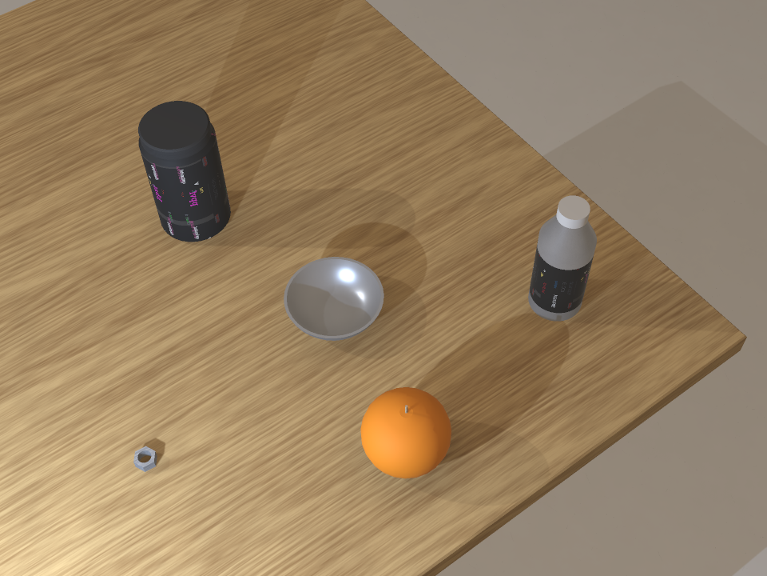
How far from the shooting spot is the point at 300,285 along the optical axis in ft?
3.600

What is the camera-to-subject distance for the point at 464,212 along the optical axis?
1.178 m

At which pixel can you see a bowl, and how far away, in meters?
(333, 298), 1.105 meters

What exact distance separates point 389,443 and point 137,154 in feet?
1.689

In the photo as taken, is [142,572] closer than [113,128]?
Yes

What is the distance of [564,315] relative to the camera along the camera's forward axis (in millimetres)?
1083

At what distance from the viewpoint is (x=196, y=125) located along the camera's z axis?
105.8 centimetres

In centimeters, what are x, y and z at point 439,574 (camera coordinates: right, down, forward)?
(8.4, 43.4, 159.3)

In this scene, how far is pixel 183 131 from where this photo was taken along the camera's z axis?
3.455 ft

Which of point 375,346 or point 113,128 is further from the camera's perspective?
point 113,128

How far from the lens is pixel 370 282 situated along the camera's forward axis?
109.6 centimetres

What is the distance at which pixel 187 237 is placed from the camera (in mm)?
1143

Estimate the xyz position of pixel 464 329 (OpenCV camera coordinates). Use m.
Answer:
(0.084, 0.043, 1.086)

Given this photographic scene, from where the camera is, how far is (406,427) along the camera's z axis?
0.935 m

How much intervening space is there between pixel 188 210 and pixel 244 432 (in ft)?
0.815

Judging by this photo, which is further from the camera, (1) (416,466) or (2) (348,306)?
(2) (348,306)

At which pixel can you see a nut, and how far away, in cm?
(142, 454), 100.1 cm

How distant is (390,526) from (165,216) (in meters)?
0.414

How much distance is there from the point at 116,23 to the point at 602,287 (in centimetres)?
72.3
